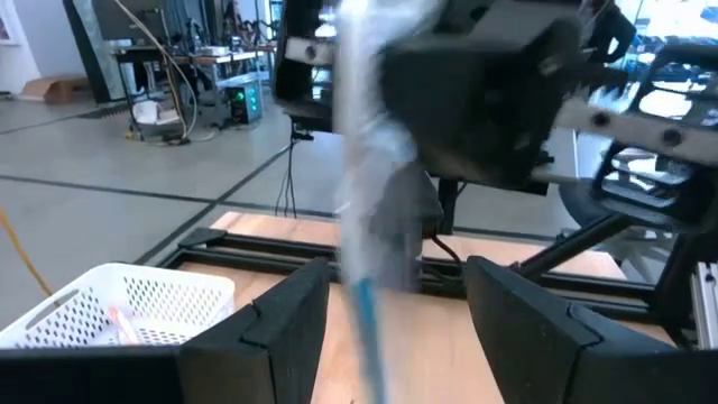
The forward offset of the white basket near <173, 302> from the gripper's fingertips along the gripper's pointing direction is 29.3 centimetres.
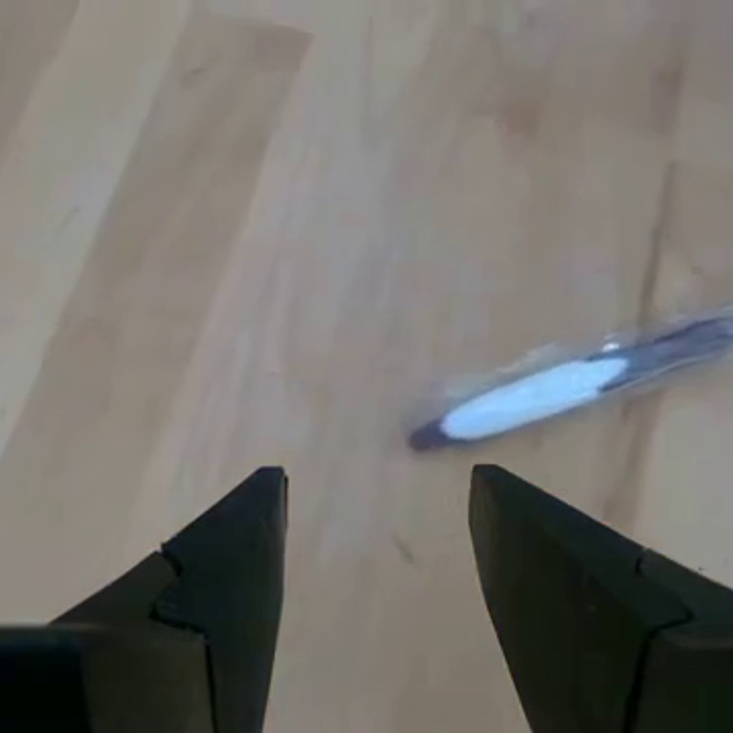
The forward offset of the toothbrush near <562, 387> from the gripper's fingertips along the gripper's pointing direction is 9.4 centimetres.
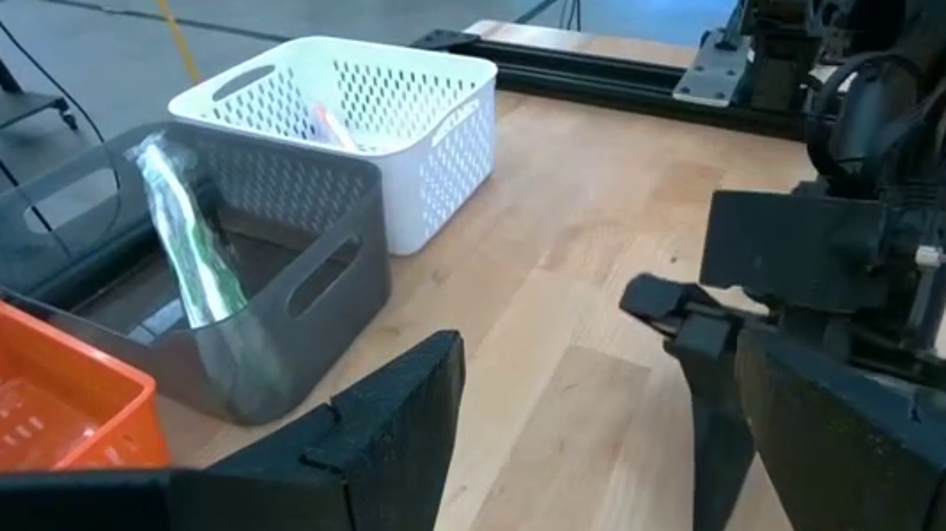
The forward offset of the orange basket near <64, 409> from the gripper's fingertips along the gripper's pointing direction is 14.9 centimetres.
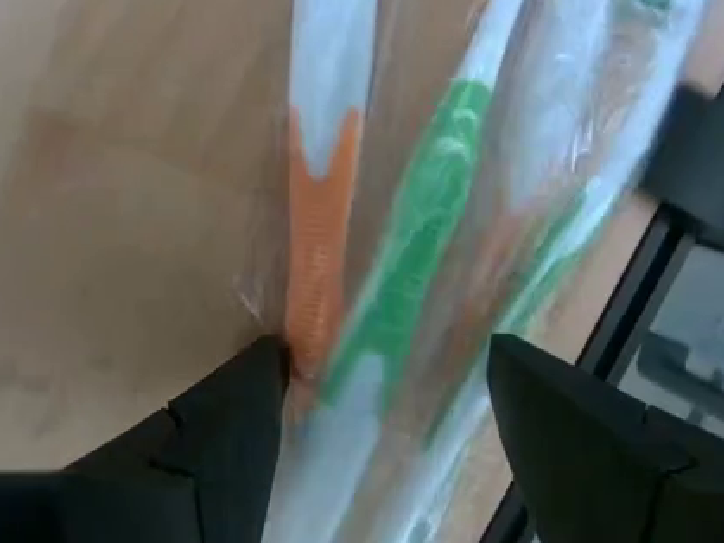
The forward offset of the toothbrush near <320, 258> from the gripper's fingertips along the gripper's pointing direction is 0.9 centimetres.
